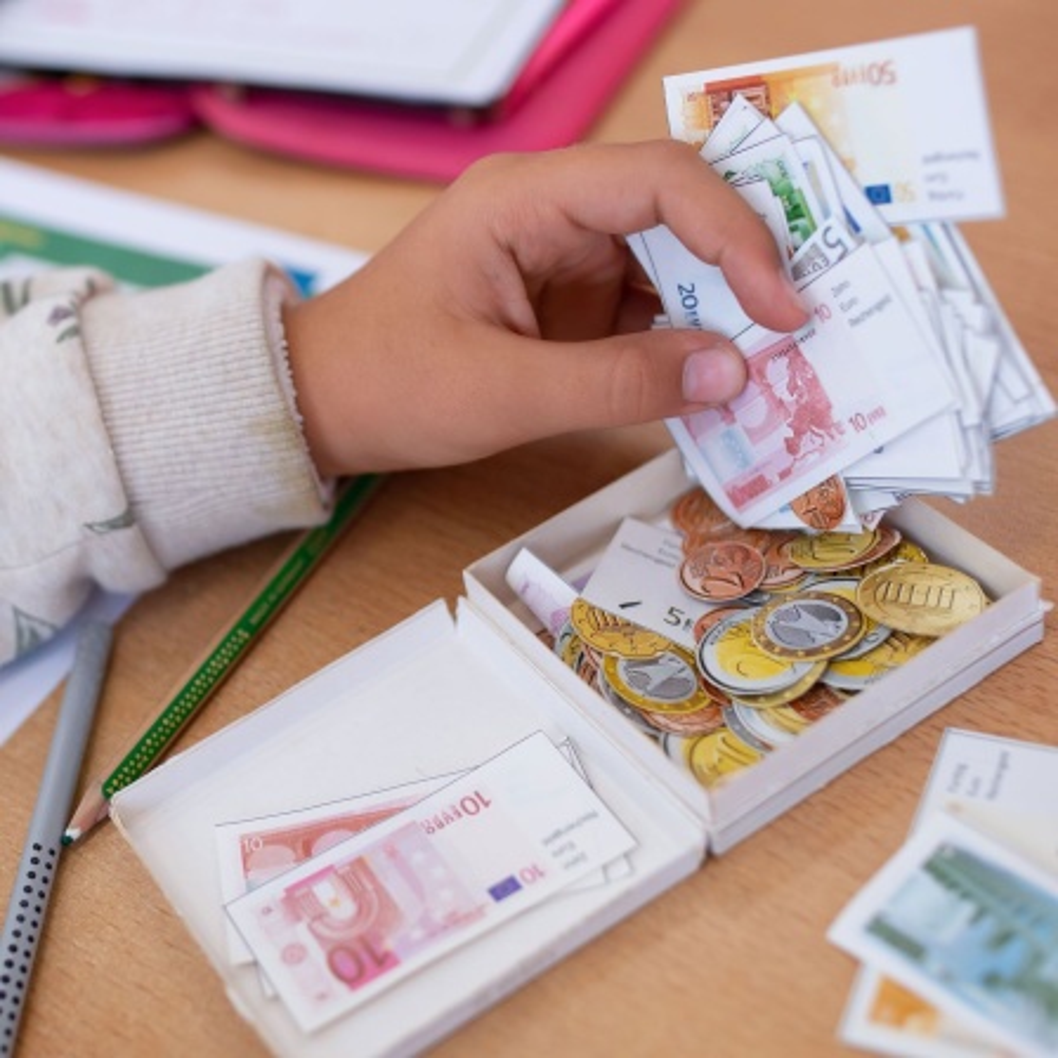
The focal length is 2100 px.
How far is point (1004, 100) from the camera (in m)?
0.558
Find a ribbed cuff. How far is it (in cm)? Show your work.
Location: (204, 412)
Endpoints: (173, 286), (234, 544)
Span in pixels = √((234 - 173)² + (544 - 286)²) = 265 px
Physical span ≈ 5.7 cm
Depth = focal length · physical span / span in pixels = 2100 · 5.7 / 265 = 45.2 cm
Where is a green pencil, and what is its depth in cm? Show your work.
Location: (223, 660)
Endpoints: (67, 844), (374, 475)
Span in pixels = √((374 - 67)² + (844 - 475)²) = 480 px
Physical span ≈ 9.8 cm
Depth = focal length · physical span / span in pixels = 2100 · 9.8 / 480 = 42.9 cm
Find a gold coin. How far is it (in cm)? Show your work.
Location: (919, 598)
Endpoints: (856, 593), (985, 601)
Span in pixels = √((985 - 856)² + (601 - 593)²) = 129 px
Physical span ≈ 2.4 cm
Depth = focal length · physical span / span in pixels = 2100 · 2.4 / 129 = 39.1 cm
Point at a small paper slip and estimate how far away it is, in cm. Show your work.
Location: (426, 879)
Endpoints: (260, 964), (591, 794)
Span in pixels = √((591 - 260)² + (964 - 794)²) = 372 px
Physical span ≈ 6.5 cm
Depth = focal length · physical span / span in pixels = 2100 · 6.5 / 372 = 36.7 cm
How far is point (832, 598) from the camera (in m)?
0.398
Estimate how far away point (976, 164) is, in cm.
38.4
